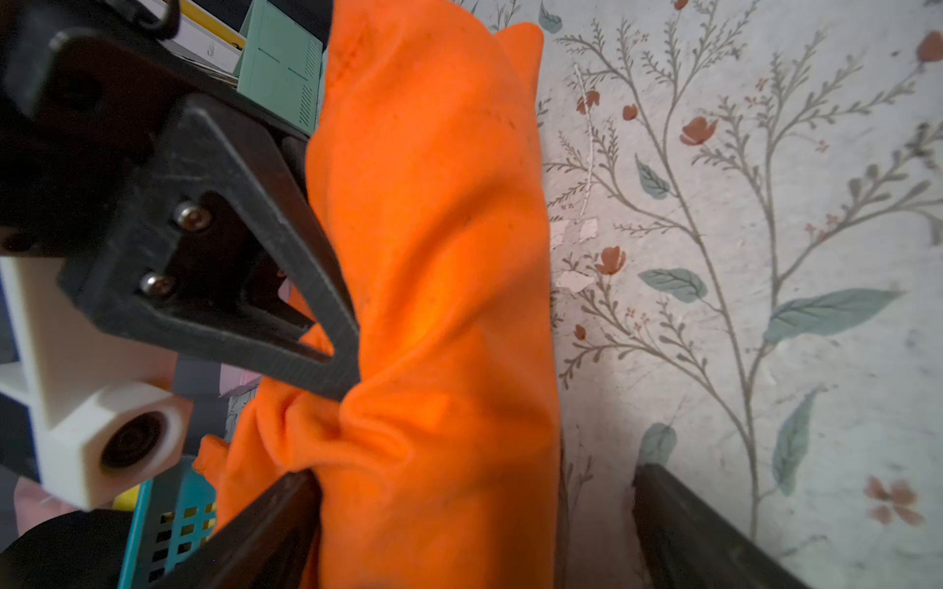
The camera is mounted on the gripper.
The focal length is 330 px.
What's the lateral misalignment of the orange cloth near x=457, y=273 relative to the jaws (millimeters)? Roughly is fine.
Left 3 mm
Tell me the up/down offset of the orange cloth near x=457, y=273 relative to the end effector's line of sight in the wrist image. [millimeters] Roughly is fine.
Up 59 mm
